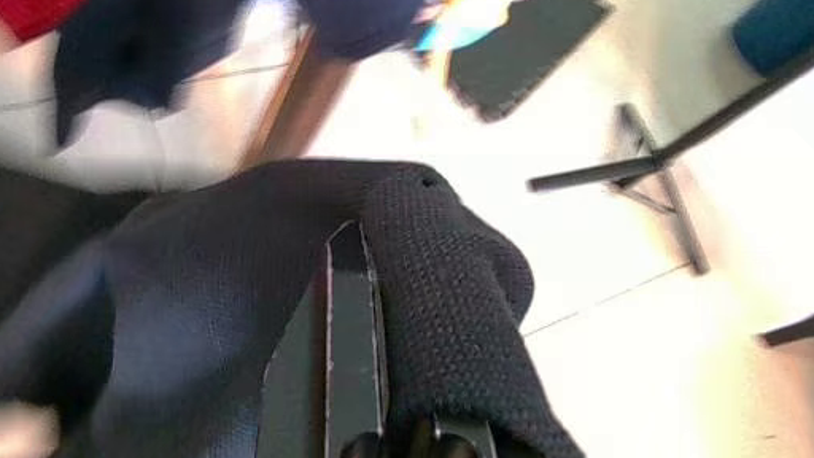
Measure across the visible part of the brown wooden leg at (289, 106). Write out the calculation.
Physical size ≈ 5.9 cm
Opposite edges: (272, 98), (322, 123)
Apparent size = √((322 - 272)² + (123 - 98)²) = 56 px
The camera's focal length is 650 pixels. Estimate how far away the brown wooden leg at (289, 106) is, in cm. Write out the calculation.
Distance from the camera = focal length × physical size / apparent size = 650 × 5.9 / 56 = 68.5 cm
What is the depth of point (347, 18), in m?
0.379
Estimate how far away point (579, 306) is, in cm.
113.4
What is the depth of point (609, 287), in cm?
118.2
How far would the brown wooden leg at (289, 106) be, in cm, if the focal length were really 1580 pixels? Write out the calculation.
Distance from the camera = focal length × physical size / apparent size = 1580 × 5.9 / 56 = 166.5 cm
